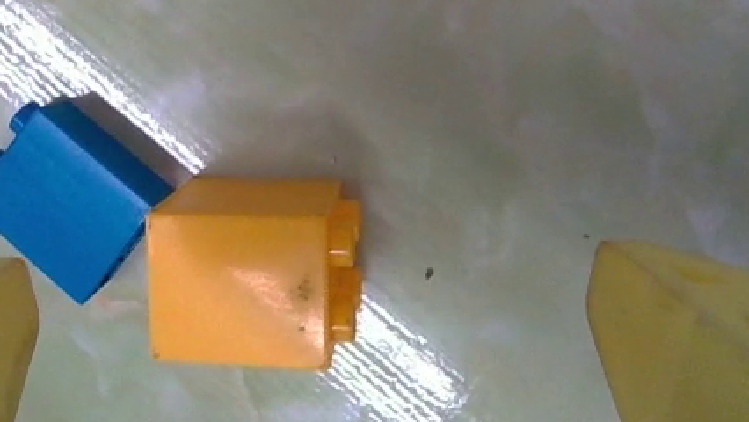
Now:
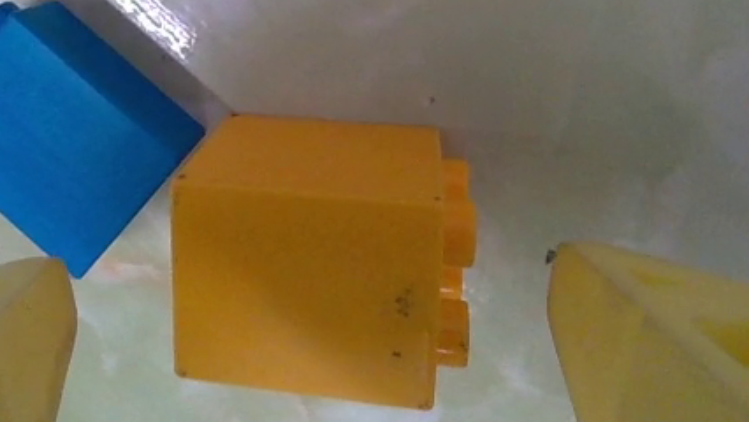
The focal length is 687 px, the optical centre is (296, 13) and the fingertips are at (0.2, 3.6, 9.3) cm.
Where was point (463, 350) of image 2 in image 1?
[351, 326]
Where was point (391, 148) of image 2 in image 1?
[302, 191]
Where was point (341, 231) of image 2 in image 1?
[261, 239]
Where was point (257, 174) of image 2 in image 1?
[206, 208]
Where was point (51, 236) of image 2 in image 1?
[60, 270]
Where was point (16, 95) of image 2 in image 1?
[39, 166]
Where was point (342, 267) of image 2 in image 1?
[262, 265]
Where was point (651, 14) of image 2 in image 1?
[477, 91]
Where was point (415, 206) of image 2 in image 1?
[309, 218]
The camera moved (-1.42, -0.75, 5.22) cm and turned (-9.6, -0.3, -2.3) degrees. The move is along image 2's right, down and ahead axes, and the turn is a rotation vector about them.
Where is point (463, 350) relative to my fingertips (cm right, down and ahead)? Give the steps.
In image 1: (351, 326)
Lens distortion: small
With the camera's turn undone = (351, 326) rotated by (9.6, 0.3, 2.3) degrees = (342, 198)
Shift in y = 198 - 350 = -152 px
Pixels from centre = 198 - 13 = 185 px
Depth = (focal length · move down - pixels from centre · move ahead) / shift = (687 · (-0.75) - 185 · 5.22) / (-152) = (-515.25 - 965.7) / (-152) = -1480.95 / (-152) = 9.7 cm
Right of the camera = (x - centre x) · depth / focal length = (463 - 296) · 9.7 / 687 = 2.4 cm
Down from the camera = (y - centre y) · depth / focal length = (350 - 13) · 9.7 / 687 = 4.8 cm
From the fingertips = (right, down, depth) - fingertips = (2.4, 4.8, 9.7) - (0.2, 3.6, 9.3) = (2.2, 1.2, 0.4) cm
Would closing now pinch that exact spot? maybe
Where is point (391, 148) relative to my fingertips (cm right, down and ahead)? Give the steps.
In image 1: (302, 191)
Lens distortion: small
With the camera's turn undone = (302, 191) rotated by (9.6, 0.3, 2.3) degrees = (301, 72)
Shift in x = 301 - 391 = -90 px
Pixels from centre = 301 - 296 = 5 px
Depth = (focal length · move right - pixels from centre · move ahead) / shift = (687 · (-1.42) - 5 · 5.22) / (-90) = (-975.54 - 26.1) / (-90) = -1001.64 / (-90) = 11.1 cm
Right of the camera = (x - centre x) · depth / focal length = (391 - 296) · 11.1 / 687 = 1.5 cm
Down from the camera = (y - centre y) · depth / focal length = (148 - 13) · 11.1 / 687 = 2.2 cm
From the fingertips = (right, down, depth) - fingertips = (1.5, 2.2, 11.1) - (0.2, 3.6, 9.3) = (1.3, -1.4, 1.8) cm
Would closing now pinch that exact spot? no
